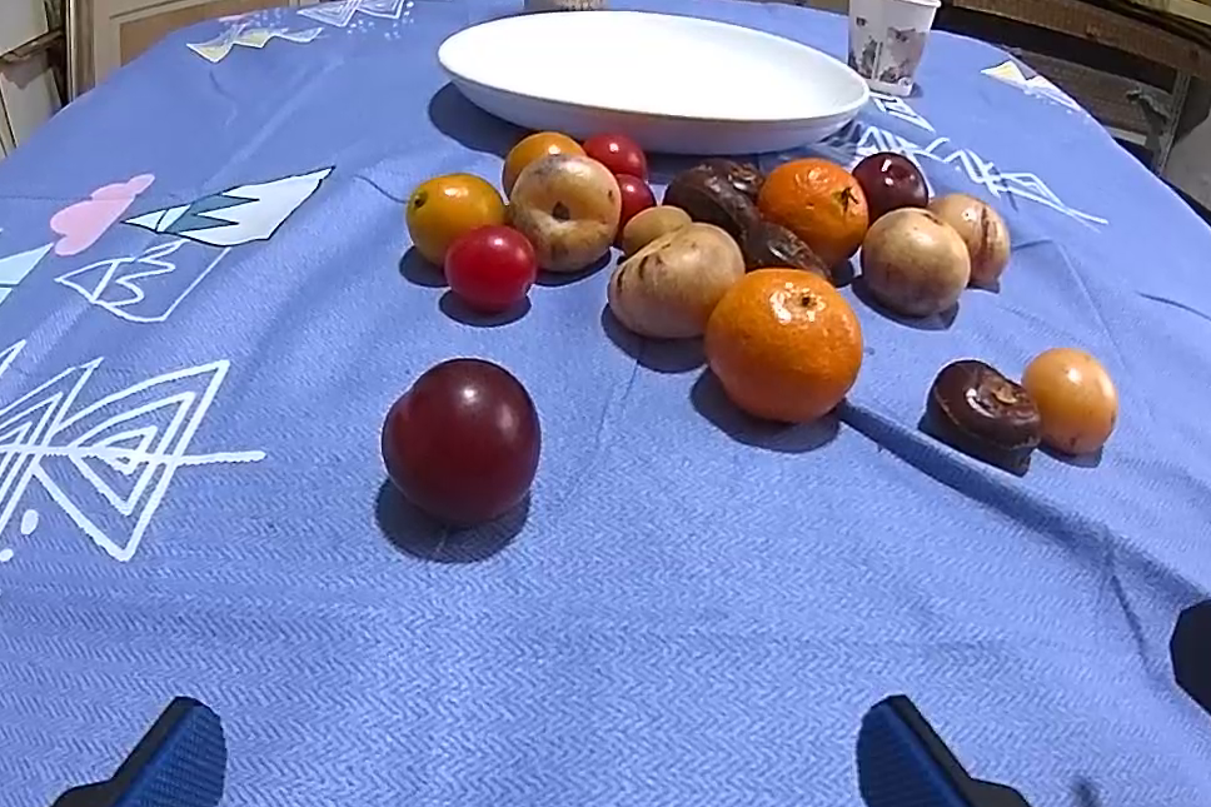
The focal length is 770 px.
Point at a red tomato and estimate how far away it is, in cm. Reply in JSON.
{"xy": [491, 263], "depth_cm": 25.4}
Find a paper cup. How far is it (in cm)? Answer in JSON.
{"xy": [887, 14], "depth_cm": 44.0}
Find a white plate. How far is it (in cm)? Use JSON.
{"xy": [672, 81], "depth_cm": 44.6}
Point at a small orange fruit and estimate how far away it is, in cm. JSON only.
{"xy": [783, 342], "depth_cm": 20.3}
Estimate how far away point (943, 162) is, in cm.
38.8
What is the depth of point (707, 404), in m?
0.232
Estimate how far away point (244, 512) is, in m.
0.203
